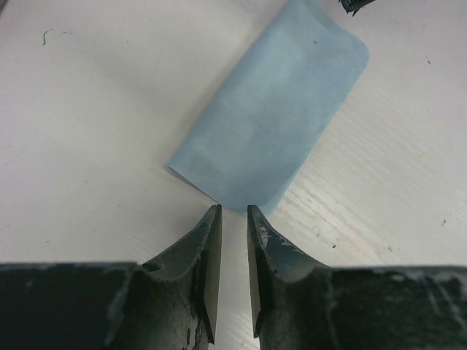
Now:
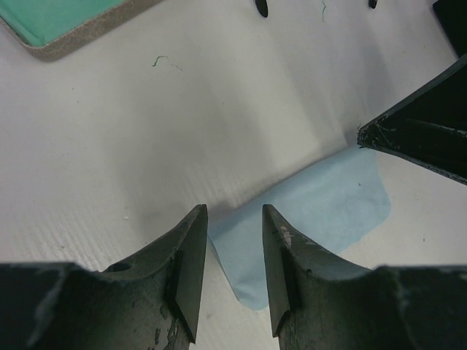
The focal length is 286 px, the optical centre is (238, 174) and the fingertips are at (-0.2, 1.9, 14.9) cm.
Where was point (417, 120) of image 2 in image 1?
out of view
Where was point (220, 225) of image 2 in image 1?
[175, 154]
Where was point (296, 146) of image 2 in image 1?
[224, 41]
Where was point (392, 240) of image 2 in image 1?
[388, 81]
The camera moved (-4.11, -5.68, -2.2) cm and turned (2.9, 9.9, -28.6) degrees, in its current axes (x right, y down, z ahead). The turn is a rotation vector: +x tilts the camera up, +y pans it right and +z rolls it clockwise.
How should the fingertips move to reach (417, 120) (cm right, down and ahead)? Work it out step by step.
Match in image 1: out of view, so can't triangulate
Depth ≈ 16.0 cm
Right of the camera = (x - centre x) · depth / focal length = (417 - 238) · 16.0 / 286 = 10.0 cm
Down from the camera = (y - centre y) · depth / focal length = (120 - 174) · 16.0 / 286 = -3.0 cm
Offset = (right, down, depth) - fingertips = (10.0, -3.0, 16.0) - (-0.2, 1.9, 14.9) = (10.2, -4.9, 1.1) cm
Between the fingers? no
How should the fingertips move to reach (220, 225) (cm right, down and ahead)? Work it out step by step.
Match in image 1: (175, 154)
Lens distortion: small
Corrected for the turn = (175, 154) rotated by (-2.9, -9.9, 28.6) degrees = (138, 126)
Disparity in y = 126 - 225 = -99 px
Pixels from centre = 126 - 174 = -48 px
Depth = (focal length · move down - pixels from centre · move ahead) / disparity = (286 · (-5.68) - (-48) · (-2.2)) / (-99) = (-1624.48 - 105.6) / (-99) = -1730.08 / (-99) = 17.5 cm
Right of the camera = (x - centre x) · depth / focal length = (220 - 238) · 17.5 / 286 = -1.1 cm
Down from the camera = (y - centre y) · depth / focal length = (225 - 174) · 17.5 / 286 = 3.1 cm
Offset = (right, down, depth) - fingertips = (-1.1, 3.1, 17.5) - (-0.2, 1.9, 14.9) = (-0.9, 1.2, 2.6) cm
Between the fingers? no
